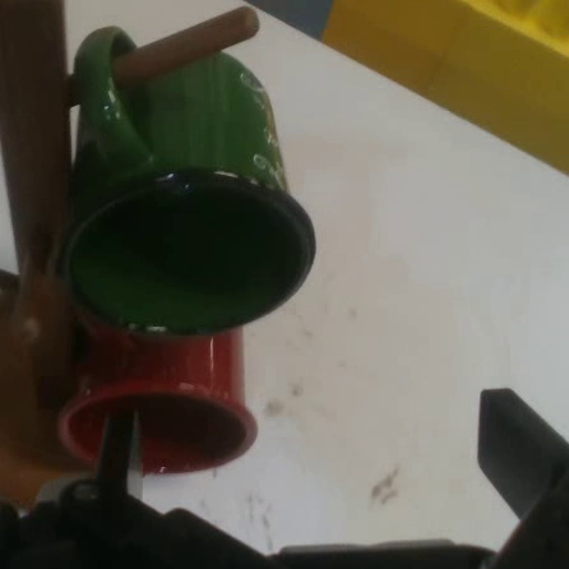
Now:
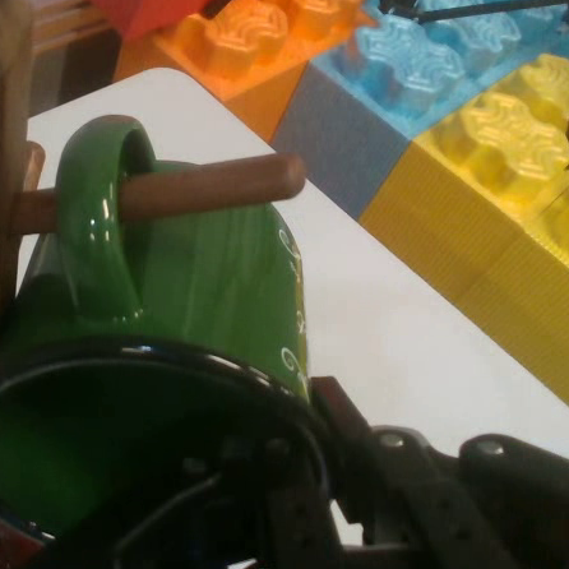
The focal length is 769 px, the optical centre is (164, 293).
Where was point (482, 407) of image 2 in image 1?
[449, 172]
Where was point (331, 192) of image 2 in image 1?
[288, 17]
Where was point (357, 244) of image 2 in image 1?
[315, 58]
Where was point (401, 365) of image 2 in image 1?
[373, 154]
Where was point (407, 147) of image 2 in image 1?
out of view
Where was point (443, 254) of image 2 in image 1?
[404, 50]
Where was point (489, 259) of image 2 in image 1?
[446, 43]
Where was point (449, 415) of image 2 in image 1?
[421, 185]
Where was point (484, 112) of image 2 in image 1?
out of view
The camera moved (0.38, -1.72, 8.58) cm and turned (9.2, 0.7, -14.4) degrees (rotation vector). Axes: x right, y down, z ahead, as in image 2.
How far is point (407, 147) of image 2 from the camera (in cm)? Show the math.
In image 1: out of view, so can't triangulate
Estimated depth ≈ 88.0 cm
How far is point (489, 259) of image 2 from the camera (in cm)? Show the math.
In image 1: (446, 43)
Lens distortion: small
Without the rotation = (446, 43) rotated by (-9.2, -0.7, 14.4) degrees = (463, 246)
Parallax in x = 463 - 489 = -26 px
Pixels from centre = 463 - 164 = 299 px
Depth = (focal length * move right - pixels from centre * move ahead) / parallax = (769 * 0.38 - 299 * 8.58) / (-26) = (292.22 - 2565.42) / (-26) = -2273.2 / (-26) = 87.4 cm
